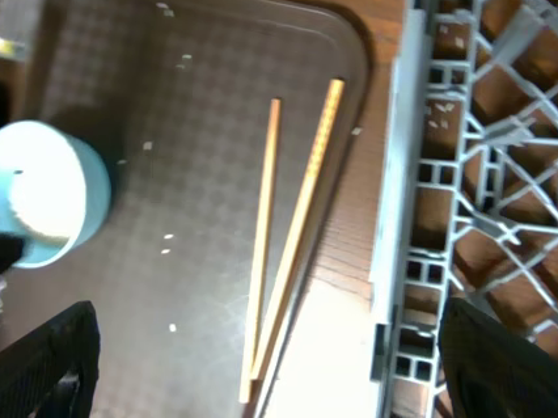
Laterally, the light-blue cup lies away from the gripper tips by 0.22 meters left.
Counting only the direction the gripper points, the light-blue cup is ahead of the jaw tips by 0.27 meters.
